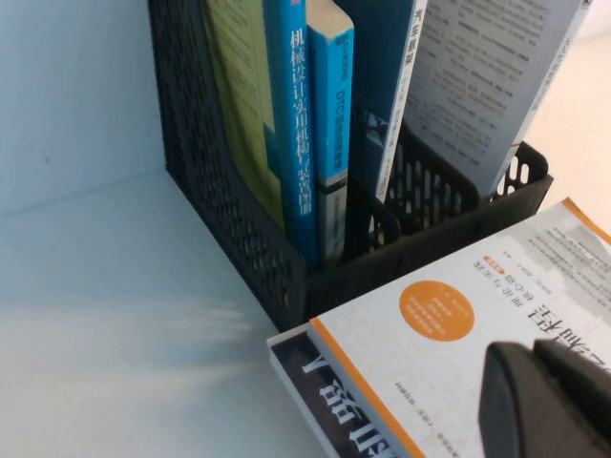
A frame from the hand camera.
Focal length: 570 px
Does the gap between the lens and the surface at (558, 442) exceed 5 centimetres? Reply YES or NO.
YES

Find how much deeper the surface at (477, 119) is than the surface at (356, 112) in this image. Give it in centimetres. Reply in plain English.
The camera's distance to the surface at (477, 119) is greater than its distance to the surface at (356, 112) by 8.4 centimetres.

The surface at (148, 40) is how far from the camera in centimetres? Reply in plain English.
The scene depth at the surface at (148, 40) is 51.1 centimetres.

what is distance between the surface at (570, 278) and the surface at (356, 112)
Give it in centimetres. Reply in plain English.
As the crow flies, the surface at (570, 278) to the surface at (356, 112) is 21.2 centimetres.

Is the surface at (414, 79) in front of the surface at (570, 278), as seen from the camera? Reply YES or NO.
NO

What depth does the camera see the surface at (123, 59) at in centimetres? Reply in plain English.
Looking through the camera, the surface at (123, 59) is about 50.9 centimetres away.

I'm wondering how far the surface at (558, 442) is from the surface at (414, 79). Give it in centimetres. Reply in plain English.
The surface at (414, 79) and the surface at (558, 442) sit about 52.0 centimetres from each other.

